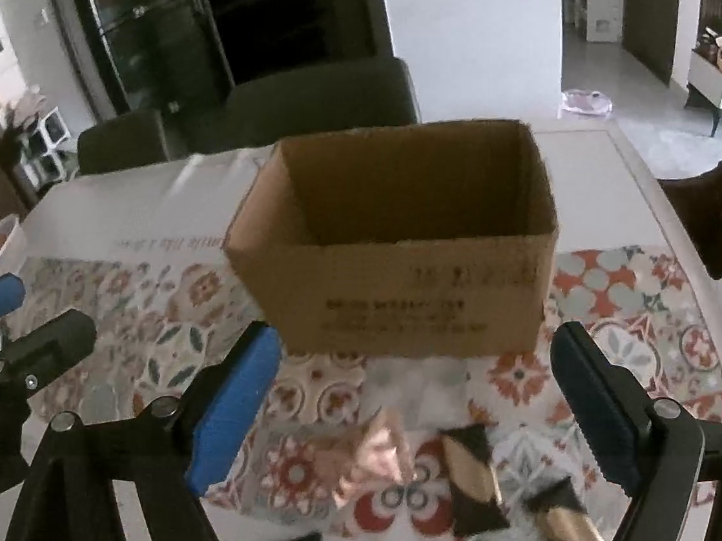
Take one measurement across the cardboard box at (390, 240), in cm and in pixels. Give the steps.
Real size ≈ 19.9 cm
Opposite edges: (386, 128), (396, 354)
Size in the image = sqrt((396 - 386)^2 + (354 - 128)^2) = 226 px
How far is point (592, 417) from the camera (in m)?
0.080
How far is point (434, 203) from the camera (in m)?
0.396
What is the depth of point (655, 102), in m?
2.115
